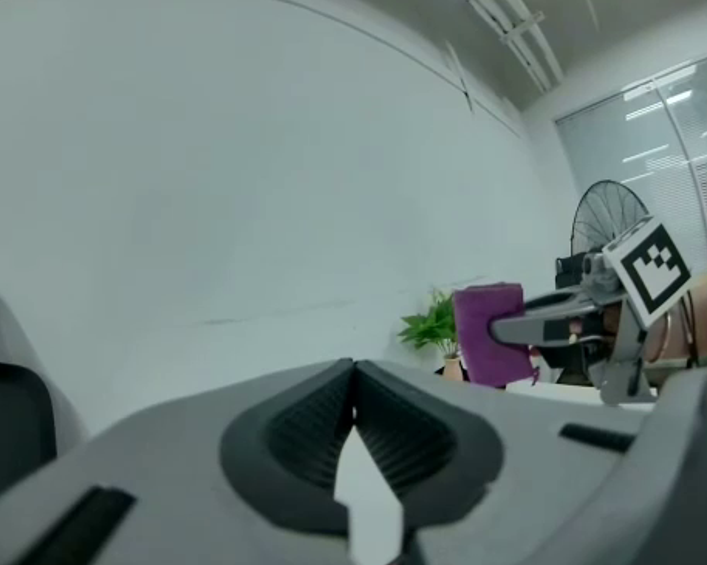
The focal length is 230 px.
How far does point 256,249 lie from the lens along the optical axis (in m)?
0.465

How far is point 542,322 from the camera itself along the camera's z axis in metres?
0.186

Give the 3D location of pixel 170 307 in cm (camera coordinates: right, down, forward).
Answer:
(-33.8, 5.6, 37.7)

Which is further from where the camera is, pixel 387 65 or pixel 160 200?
pixel 387 65

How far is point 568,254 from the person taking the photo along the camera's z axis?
1808 mm

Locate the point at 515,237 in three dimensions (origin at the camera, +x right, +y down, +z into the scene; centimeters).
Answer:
(95.3, -23.7, 118.1)

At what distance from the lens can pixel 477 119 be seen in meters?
1.103

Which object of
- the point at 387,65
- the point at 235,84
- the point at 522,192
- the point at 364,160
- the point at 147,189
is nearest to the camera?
the point at 147,189

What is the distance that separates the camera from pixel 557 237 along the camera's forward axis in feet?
6.111

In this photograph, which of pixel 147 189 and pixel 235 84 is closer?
pixel 147 189

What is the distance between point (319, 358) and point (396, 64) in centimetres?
119.0

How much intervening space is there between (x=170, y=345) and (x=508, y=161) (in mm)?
1920

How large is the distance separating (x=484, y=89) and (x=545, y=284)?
5.392 feet

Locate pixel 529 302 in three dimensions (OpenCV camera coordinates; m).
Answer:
(0.206, 0.030, 0.237)

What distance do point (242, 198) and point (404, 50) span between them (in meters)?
1.141

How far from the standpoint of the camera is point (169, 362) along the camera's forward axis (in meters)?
0.372

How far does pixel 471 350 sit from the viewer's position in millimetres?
246

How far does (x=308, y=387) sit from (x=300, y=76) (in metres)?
0.786

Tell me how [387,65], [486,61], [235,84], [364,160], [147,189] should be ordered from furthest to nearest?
[486,61] > [387,65] > [364,160] > [235,84] > [147,189]

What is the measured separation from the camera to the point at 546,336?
0.607 ft

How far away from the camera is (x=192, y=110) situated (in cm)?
37.9

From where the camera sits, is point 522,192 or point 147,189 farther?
point 522,192

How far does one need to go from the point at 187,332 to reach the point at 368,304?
411 millimetres
